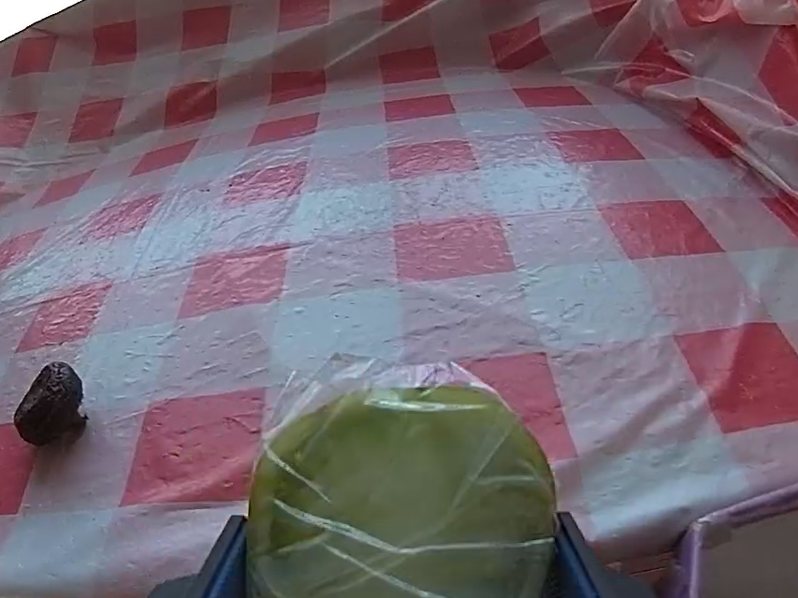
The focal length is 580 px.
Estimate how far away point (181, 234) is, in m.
0.344
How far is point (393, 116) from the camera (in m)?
0.434
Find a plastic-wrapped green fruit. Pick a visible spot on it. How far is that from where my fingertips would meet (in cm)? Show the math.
Where the fingertips would meet: at (407, 543), depth ≈ 12.9 cm
Plastic-wrapped green fruit: at (402, 513), depth ≈ 10.3 cm
Forward = object depth − fingertip depth = 10.3 − 12.9 = -2.6 cm
Right of the fingertips ≈ -0.1 cm
Down from the fingertips ≈ -1.3 cm
Distance = √(forward² + right² + down²) = √((-2.6)² + (-0.1)² + (-1.3)²) = 2.9 cm
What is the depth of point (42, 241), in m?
0.387
